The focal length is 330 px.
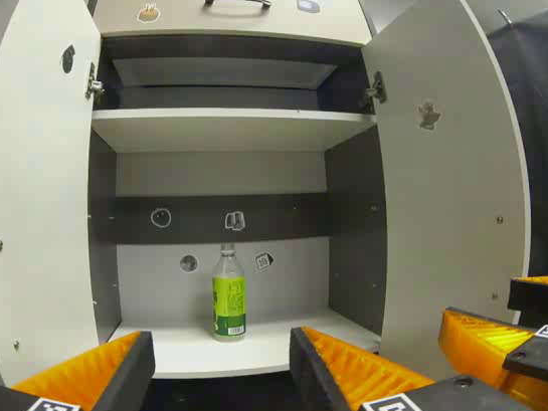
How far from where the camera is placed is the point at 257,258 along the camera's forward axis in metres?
0.746

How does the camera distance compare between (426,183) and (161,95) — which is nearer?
(426,183)

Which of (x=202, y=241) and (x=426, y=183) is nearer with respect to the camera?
(x=426, y=183)

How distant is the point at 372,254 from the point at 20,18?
25.52 inches

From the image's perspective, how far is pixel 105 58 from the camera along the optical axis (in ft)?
1.513

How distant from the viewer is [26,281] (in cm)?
21.6

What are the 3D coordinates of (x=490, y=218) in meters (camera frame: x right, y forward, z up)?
(0.250, 0.309, -0.022)

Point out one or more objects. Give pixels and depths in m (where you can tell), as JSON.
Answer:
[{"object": "closed drawer", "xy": [226, 8], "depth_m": 0.465}, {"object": "clear bottle", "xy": [229, 295]}]

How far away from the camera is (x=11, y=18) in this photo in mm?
152

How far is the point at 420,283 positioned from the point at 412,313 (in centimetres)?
5.7

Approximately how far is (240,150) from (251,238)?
0.234 m

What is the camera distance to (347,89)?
24.20 inches

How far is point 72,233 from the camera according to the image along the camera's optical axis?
34.1cm

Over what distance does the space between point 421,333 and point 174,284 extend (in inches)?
20.94

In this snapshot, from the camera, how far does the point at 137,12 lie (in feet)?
1.392

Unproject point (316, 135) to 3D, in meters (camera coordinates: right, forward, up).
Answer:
(0.087, 0.621, 0.156)

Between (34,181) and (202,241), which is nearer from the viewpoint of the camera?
(34,181)

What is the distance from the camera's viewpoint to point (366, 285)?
0.605 metres
